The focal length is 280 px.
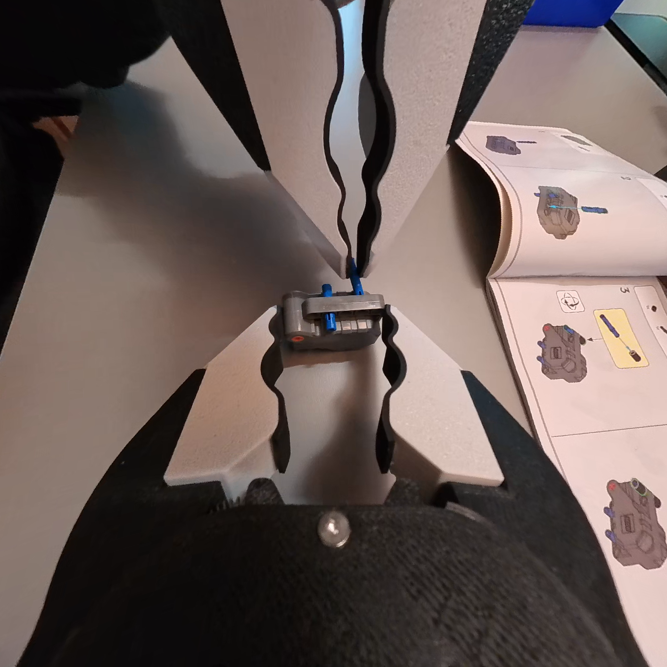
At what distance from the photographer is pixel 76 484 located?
0.13 m

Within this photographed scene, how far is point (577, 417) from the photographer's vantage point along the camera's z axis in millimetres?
160

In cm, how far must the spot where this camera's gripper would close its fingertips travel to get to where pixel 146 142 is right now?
20.8

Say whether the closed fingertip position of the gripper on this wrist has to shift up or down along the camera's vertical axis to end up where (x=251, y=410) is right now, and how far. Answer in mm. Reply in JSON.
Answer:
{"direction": "down", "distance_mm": 36}

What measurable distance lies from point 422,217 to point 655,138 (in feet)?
0.90

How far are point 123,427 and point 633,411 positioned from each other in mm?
282

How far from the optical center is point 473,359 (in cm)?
17.1

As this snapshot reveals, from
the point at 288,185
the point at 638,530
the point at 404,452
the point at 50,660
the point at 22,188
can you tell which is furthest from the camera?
the point at 22,188

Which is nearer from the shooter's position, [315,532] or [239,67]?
[315,532]

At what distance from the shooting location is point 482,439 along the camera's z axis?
2.73 inches

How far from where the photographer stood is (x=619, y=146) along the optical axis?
265 millimetres

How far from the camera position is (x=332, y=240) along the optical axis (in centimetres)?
11.4

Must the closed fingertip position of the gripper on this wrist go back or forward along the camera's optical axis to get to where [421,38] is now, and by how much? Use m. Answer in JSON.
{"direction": "back", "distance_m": 0.081}

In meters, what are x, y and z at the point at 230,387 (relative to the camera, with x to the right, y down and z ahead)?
(-0.031, 0.016, 0.084)

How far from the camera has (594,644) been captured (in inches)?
1.54

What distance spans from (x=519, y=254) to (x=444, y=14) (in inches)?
5.41

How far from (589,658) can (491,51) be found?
12.5 cm

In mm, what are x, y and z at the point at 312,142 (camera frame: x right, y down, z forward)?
(-6, -59, 86)

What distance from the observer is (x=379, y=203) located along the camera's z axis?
0.10 m

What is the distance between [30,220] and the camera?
0.19 m

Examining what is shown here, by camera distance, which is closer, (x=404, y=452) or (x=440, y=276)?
(x=404, y=452)

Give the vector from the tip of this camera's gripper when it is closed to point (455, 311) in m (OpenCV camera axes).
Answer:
(0.079, 0.000, 0.030)

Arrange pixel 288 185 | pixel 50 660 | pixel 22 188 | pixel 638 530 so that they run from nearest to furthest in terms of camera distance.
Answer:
pixel 50 660 < pixel 288 185 < pixel 638 530 < pixel 22 188

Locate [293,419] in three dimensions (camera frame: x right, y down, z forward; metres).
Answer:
(-0.022, 0.046, 0.149)

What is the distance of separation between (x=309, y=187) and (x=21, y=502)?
18.5 centimetres

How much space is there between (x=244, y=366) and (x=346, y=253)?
6.4 cm
